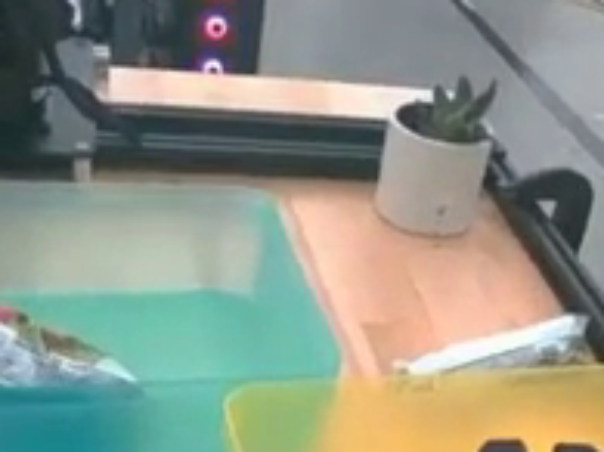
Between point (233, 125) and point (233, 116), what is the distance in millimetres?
15

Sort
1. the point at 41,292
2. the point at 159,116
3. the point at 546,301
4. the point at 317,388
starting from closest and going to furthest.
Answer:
the point at 317,388 → the point at 41,292 → the point at 546,301 → the point at 159,116

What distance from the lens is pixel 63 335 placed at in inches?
20.94

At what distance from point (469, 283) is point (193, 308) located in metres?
0.19

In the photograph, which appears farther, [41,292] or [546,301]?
[546,301]

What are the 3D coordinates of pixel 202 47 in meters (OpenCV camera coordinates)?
(-0.261, -0.487, 2.915)

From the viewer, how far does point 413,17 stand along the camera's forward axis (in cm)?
400.3

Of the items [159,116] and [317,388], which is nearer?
[317,388]

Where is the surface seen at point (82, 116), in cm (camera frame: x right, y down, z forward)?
(-15.5, -7.7, 76.3)

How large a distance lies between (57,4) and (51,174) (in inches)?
4.47

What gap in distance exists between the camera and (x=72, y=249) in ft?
2.00

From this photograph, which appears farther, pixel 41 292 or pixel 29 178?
pixel 29 178

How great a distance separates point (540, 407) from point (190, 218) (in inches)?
9.72

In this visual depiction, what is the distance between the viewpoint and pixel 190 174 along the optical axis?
0.77 m

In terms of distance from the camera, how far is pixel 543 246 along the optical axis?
711mm

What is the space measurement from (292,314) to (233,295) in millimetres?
100

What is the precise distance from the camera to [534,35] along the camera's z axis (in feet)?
13.33

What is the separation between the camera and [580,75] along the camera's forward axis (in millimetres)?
3710

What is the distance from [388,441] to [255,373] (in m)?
0.11

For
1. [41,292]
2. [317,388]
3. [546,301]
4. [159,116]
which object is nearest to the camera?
[317,388]

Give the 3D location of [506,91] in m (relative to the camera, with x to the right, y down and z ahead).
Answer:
(0.719, -0.465, 3.480)

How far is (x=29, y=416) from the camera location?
1.443 feet

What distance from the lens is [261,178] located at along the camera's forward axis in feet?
2.57
